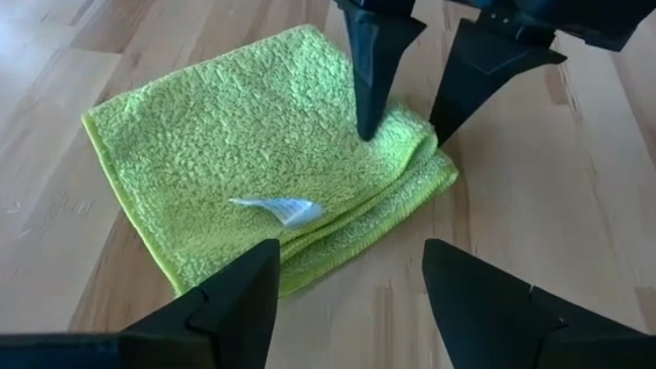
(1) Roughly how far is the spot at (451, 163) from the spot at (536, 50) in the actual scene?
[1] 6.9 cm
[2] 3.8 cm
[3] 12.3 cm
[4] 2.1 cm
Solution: [1] 6.9 cm
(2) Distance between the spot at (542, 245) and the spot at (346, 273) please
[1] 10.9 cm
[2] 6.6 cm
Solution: [1] 10.9 cm
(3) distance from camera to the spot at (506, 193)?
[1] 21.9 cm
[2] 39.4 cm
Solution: [1] 21.9 cm
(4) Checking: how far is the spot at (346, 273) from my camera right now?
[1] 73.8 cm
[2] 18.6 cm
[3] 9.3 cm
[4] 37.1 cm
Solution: [2] 18.6 cm
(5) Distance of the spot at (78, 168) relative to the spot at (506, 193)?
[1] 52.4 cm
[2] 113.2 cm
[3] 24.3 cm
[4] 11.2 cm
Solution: [3] 24.3 cm
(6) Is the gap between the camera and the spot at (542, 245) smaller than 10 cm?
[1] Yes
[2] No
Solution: [2] No
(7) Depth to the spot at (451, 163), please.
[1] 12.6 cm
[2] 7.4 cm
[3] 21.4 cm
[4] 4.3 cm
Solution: [3] 21.4 cm
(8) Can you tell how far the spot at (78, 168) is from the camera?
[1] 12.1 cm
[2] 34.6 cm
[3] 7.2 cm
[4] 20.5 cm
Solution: [4] 20.5 cm
